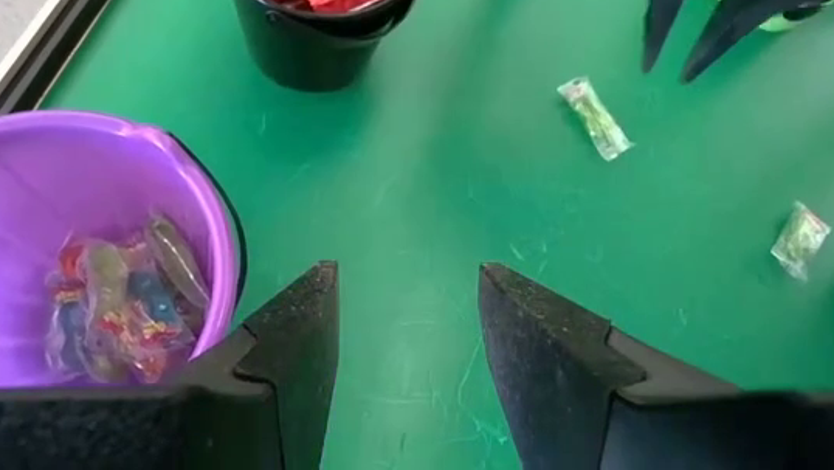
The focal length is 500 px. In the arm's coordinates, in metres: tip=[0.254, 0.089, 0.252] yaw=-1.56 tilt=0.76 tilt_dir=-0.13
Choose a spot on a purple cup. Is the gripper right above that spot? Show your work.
Purple cup: at (42, 176)
Going straight down, the gripper lands at: (334, 369)
Offset right in the picture ~ -0.166 m
Offset up in the picture ~ 0.089 m
Picture right, in the arm's axes = (cos(yaw), sin(yaw)) = (cos(-1.56), sin(-1.56)) = (0.011, -1.000)
Picture up, in the arm's axes = (-sin(yaw), cos(yaw)) = (1.000, 0.011)
Move = offset right * picture right + offset up * picture up = -0.166 * (0.011, -1.000) + 0.089 * (1.000, 0.011) = (0.087, 0.167) m
New position = tip + move = (0.254, 0.089) + (0.087, 0.167) = (0.341, 0.256) m
Distance to move = sqrt(0.087**2 + 0.167**2) = 0.188 m
Lined up (within 0.02 m)? 0.188 >= 0.02, so no
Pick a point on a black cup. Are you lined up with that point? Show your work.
Black cup: at (310, 48)
Going straight down, the gripper lands at: (334, 369)
Offset right in the picture ~ -0.027 m
Offset up in the picture ~ 0.203 m
Picture right, in the arm's axes = (cos(yaw), sin(yaw)) = (cos(-1.56), sin(-1.56)) = (0.011, -1.000)
Picture up, in the arm's axes = (-sin(yaw), cos(yaw)) = (1.000, 0.011)
Move = offset right * picture right + offset up * picture up = -0.027 * (0.011, -1.000) + 0.203 * (1.000, 0.011) = (0.203, 0.029) m
New position = tip + move = (0.254, 0.089) + (0.203, 0.029) = (0.457, 0.118) m
Distance to move = sqrt(0.203**2 + 0.029**2) = 0.205 m
Lined up (within 0.02 m)? 0.205 >= 0.02, so no
